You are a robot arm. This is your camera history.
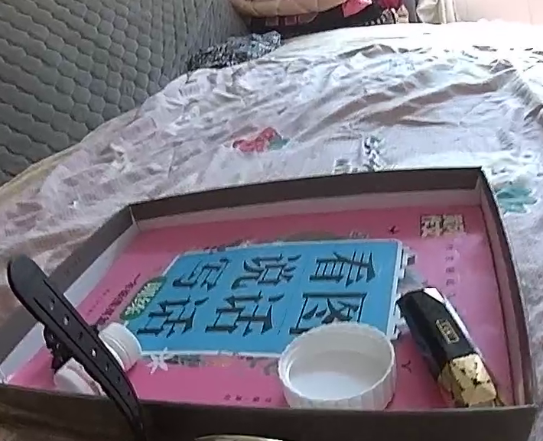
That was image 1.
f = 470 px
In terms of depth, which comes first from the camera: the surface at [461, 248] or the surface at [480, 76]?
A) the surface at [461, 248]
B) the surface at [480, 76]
A

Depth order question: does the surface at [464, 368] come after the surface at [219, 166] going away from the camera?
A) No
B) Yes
A

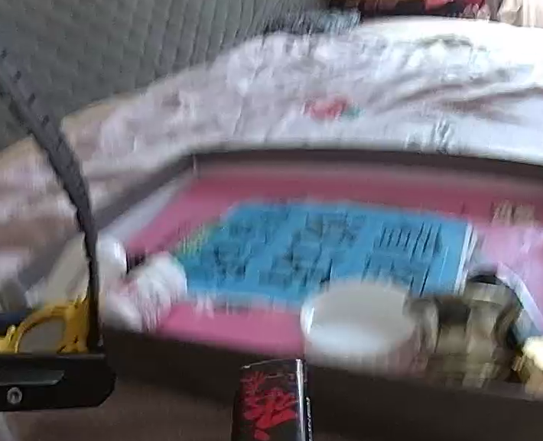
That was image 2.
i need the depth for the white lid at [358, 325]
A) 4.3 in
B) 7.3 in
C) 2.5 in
B

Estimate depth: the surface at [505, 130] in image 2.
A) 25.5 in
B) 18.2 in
B

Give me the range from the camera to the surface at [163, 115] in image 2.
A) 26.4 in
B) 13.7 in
A

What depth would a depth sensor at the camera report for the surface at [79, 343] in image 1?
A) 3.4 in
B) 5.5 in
B

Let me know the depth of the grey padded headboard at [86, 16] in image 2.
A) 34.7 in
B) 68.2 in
A

